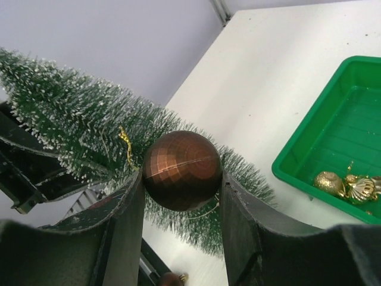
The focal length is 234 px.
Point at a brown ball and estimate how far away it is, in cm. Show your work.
Pixel: (181, 170)
Endpoints: (177, 131), (186, 210)
Span in pixels = √((186 - 177)² + (210 - 131)²) = 80 px
Physical span ≈ 4.7 cm
Depth = focal length × physical span / span in pixels = 234 × 4.7 / 80 = 13.7 cm
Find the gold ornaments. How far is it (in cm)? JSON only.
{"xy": [348, 186], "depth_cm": 33.6}
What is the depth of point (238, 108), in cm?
54.6
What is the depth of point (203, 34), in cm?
78.8
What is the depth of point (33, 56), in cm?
51.3
